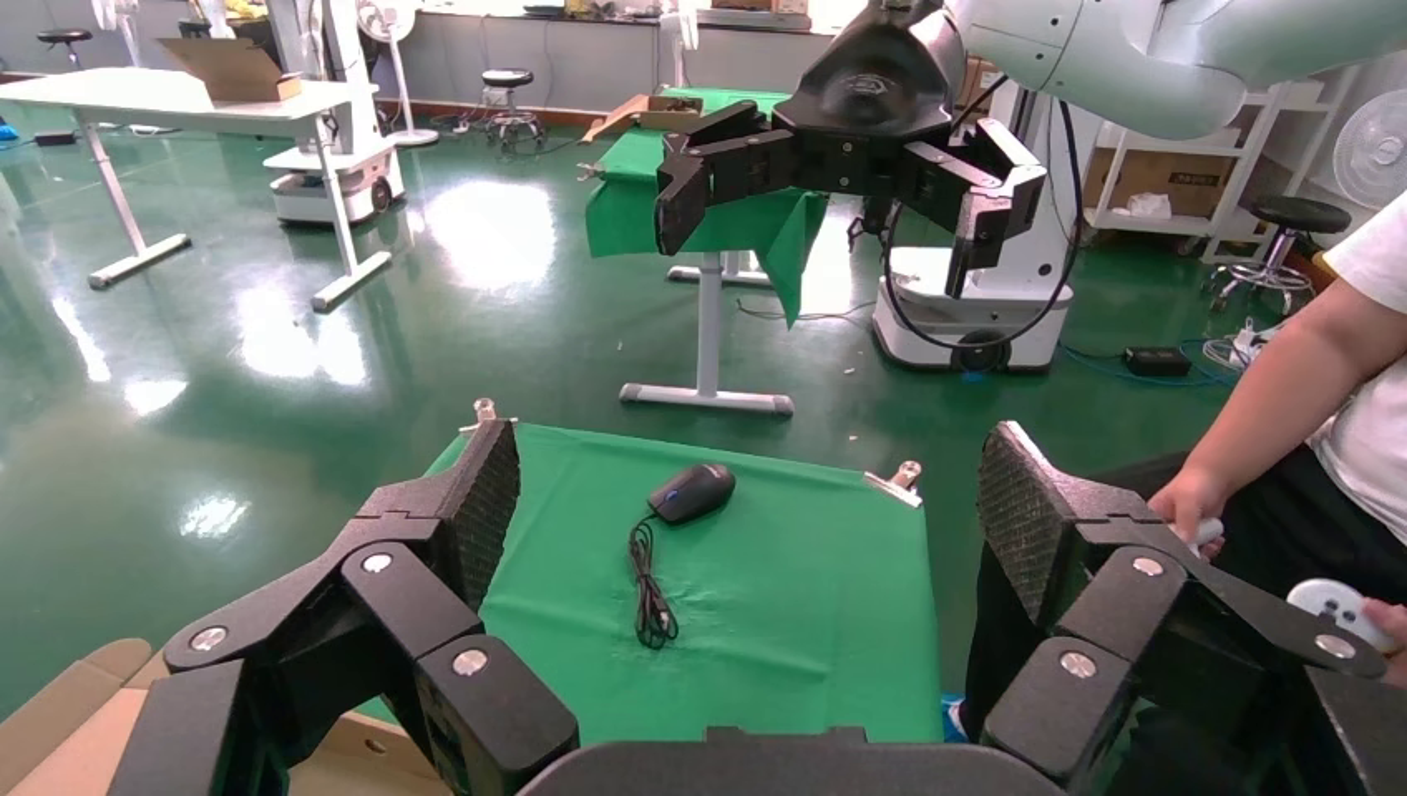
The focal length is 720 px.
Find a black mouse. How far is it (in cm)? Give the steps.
Position in the image: (696, 493)
Opposite edges: (656, 511), (730, 474)
Apparent span = √((730 − 656)² + (511 − 474)²) = 83 px
Physical span ≈ 9.6 cm
Distance = focal length × physical span ÷ apparent span = 720 × 9.6 ÷ 83 = 83.3 cm
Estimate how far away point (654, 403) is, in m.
2.244
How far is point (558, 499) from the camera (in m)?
0.830
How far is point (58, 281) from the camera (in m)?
2.745
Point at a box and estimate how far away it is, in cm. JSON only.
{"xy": [1180, 174], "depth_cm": 327.6}
